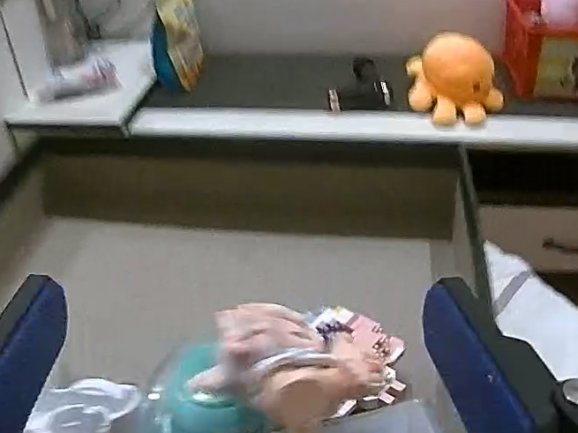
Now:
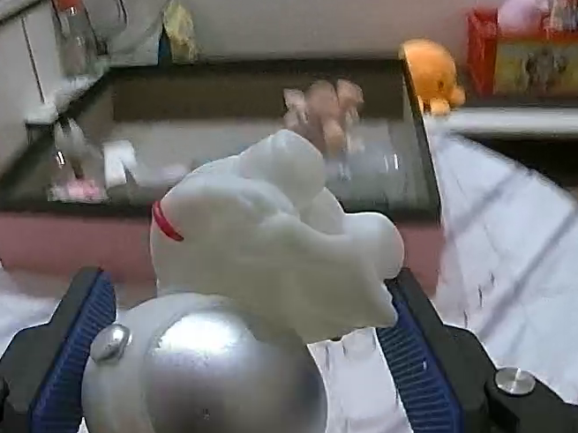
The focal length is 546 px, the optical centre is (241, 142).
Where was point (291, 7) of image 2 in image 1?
out of view
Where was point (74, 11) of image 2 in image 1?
out of view
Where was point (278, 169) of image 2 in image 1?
moved
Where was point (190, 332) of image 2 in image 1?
moved
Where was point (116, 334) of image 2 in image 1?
moved
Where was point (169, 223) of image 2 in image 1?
moved
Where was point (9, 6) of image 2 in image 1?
out of view
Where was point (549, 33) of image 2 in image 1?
out of view
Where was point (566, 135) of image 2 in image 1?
out of view
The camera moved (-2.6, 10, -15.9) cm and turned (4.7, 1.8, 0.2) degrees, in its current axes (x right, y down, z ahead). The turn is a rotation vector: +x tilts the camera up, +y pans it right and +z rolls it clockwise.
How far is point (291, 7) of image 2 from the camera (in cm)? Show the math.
In image 1: out of view, so can't triangulate
Depth: about 139.5 cm
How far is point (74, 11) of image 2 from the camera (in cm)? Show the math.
In image 1: out of view, so can't triangulate
Depth: about 138.4 cm
